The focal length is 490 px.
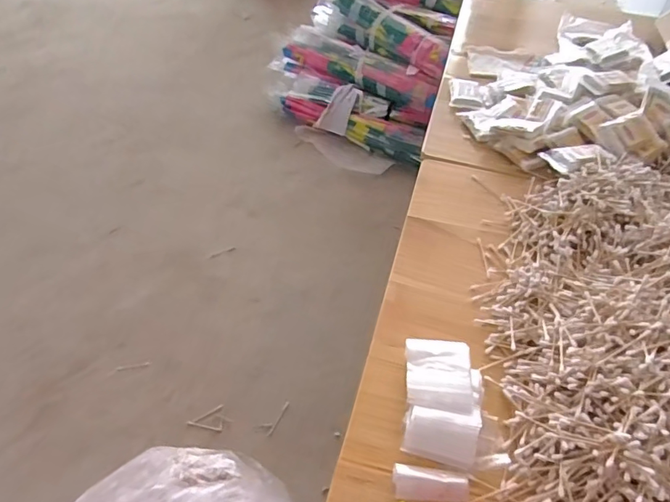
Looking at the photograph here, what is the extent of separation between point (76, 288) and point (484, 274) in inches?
39.22

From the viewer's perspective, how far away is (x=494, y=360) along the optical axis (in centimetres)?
54.0

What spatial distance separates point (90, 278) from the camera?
1202mm

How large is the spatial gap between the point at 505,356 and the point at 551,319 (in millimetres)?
68

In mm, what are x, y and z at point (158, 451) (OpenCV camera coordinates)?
(-305, 347, 839)

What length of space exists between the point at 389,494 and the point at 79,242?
3.546 ft

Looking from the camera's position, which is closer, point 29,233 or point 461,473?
point 461,473

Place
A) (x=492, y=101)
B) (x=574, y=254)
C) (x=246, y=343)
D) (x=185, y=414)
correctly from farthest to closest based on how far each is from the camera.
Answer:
(x=246, y=343)
(x=185, y=414)
(x=492, y=101)
(x=574, y=254)

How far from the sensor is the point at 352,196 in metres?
1.39

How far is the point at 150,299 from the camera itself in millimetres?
1174

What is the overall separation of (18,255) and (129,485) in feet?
2.31

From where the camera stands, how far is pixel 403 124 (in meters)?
1.46

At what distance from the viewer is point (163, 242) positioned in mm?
1270

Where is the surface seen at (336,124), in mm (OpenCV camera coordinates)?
(6, -392, 1524)

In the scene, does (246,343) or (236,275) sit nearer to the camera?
(246,343)

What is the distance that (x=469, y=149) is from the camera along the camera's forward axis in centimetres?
77.9

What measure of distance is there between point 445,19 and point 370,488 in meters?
1.36

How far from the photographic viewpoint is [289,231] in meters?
1.31

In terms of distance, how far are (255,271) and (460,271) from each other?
0.71 metres

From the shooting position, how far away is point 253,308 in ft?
3.82

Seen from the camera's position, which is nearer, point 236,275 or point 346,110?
point 236,275

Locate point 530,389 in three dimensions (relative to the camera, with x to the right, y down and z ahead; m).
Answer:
(0.203, 0.144, 0.506)

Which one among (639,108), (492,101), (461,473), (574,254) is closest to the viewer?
(461,473)
